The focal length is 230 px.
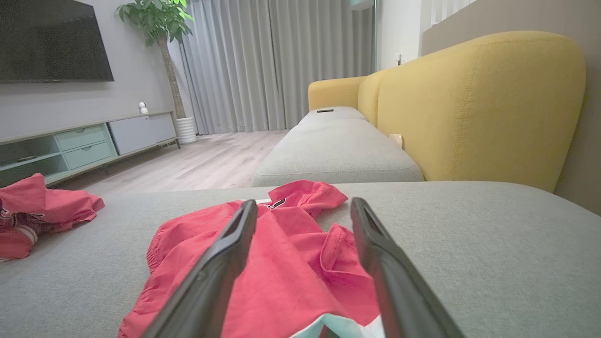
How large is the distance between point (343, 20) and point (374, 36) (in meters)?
0.515

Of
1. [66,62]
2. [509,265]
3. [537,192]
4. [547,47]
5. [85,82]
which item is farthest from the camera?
[85,82]

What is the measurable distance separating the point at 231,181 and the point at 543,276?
1.677 m

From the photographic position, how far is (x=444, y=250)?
276mm

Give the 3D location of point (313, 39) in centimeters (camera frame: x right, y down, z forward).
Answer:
(18.8, -223.8, 346.2)

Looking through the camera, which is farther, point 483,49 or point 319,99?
point 319,99

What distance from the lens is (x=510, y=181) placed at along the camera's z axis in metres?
0.596

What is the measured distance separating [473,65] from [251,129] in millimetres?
3847

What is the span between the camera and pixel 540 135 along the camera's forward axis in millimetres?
547

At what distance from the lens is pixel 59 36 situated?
1858mm

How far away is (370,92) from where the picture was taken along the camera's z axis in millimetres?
1875

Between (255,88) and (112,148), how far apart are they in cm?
232.4

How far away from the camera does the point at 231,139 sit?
3535 mm

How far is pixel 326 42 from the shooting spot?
3457 millimetres

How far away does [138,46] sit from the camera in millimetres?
2831

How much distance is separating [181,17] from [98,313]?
382.7 centimetres

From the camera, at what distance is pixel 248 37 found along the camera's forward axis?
11.561 feet

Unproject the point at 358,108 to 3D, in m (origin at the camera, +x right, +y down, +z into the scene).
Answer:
(0.656, -0.907, 2.633)

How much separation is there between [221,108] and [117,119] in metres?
1.987

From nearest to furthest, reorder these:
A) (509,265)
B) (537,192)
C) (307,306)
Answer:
1. (307,306)
2. (509,265)
3. (537,192)

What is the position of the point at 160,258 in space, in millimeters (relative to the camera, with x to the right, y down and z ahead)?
(-171, 87, 279)

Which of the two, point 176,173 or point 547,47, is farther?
point 176,173

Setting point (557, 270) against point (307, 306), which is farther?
point (557, 270)
